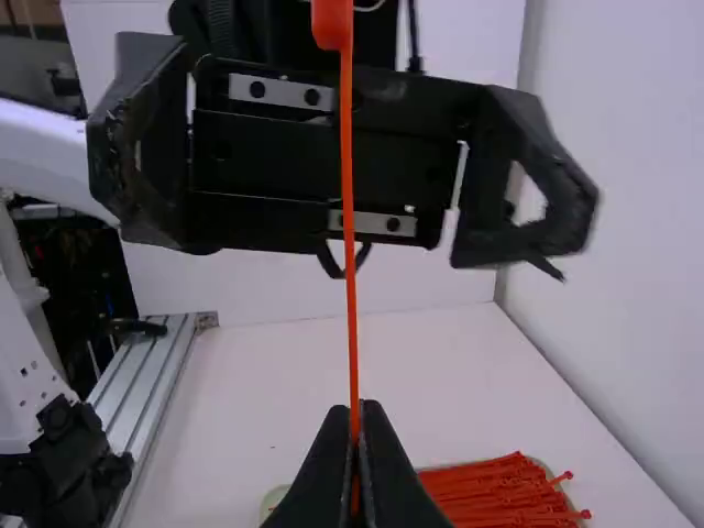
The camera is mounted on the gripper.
Seen from the camera, of the spot at pixel (671, 410) and the spot at pixel (248, 371) the further one is the spot at pixel (248, 371).
From where the picture was taken, the spot at pixel (670, 53) is about 519 mm away.
Looking at the spot at pixel (455, 45) and the spot at pixel (683, 361), the camera sits closer to the spot at pixel (683, 361).
The distance between the lens and the spot at pixel (602, 276) is 664 mm.
